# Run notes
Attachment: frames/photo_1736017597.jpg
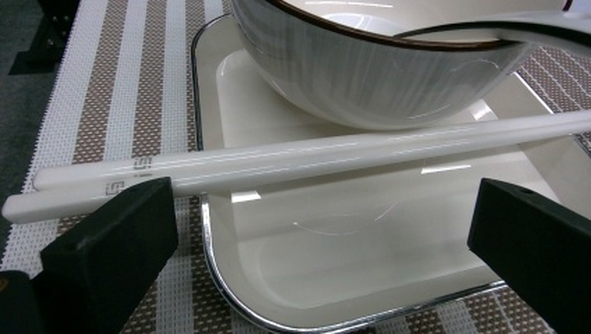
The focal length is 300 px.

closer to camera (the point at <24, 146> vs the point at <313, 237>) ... point at <313, 237>
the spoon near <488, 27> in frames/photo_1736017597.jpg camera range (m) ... 0.074
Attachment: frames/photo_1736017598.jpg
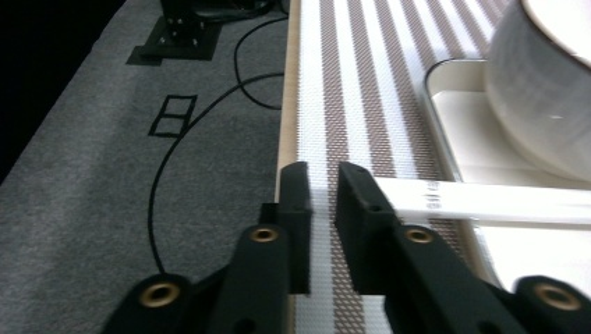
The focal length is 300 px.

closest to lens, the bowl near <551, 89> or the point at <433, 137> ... bowl near <551, 89>
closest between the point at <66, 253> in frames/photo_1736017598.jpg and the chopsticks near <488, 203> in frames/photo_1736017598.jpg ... chopsticks near <488, 203> in frames/photo_1736017598.jpg
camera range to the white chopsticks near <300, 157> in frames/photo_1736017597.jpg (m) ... 0.104
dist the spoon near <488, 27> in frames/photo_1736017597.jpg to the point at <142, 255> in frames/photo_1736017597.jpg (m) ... 0.100
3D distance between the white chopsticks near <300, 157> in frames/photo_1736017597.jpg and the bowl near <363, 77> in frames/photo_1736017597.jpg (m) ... 0.035
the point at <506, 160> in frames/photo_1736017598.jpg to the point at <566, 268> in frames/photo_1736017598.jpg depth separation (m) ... 0.030
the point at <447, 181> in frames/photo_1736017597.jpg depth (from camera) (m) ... 0.129
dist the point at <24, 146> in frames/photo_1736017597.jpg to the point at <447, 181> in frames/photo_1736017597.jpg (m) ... 1.238
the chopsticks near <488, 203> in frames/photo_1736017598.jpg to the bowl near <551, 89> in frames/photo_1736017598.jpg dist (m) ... 0.047
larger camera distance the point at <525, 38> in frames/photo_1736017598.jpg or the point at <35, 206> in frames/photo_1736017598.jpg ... point at <35, 206> in frames/photo_1736017598.jpg
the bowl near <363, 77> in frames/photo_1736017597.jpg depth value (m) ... 0.082
